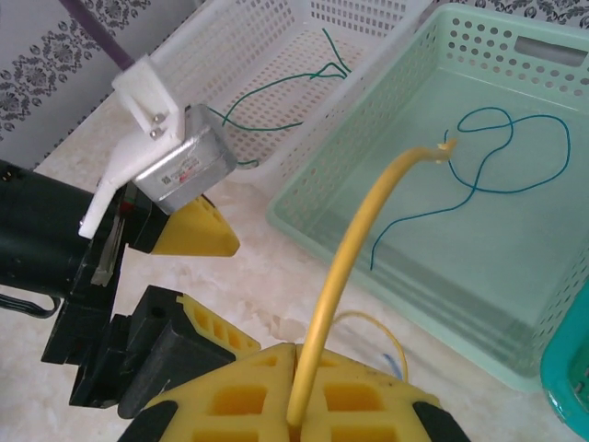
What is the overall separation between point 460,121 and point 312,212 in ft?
0.695

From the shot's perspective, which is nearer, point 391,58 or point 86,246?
point 86,246

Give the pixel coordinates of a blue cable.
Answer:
(502, 152)

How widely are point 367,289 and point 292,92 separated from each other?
13.06 inches

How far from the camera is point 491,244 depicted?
359 mm

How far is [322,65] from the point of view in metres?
0.527

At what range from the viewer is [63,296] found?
0.174 metres

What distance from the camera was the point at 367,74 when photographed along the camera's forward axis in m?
0.370

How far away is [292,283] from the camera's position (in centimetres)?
39.3

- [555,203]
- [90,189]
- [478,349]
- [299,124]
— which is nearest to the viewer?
[478,349]

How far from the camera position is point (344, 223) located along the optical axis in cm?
40.8

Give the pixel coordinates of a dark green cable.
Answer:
(275,83)

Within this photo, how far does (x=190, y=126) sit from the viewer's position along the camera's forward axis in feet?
0.510

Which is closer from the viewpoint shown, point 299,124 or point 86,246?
point 86,246

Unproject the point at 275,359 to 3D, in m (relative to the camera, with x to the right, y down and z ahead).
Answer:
(-0.004, 0.030, 0.082)

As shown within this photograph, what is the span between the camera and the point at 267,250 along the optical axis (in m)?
0.418

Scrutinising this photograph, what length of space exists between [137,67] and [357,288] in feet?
0.939

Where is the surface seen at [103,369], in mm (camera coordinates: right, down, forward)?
(-81, 61, 152)

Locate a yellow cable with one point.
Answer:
[352, 256]

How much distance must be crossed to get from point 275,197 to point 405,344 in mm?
185
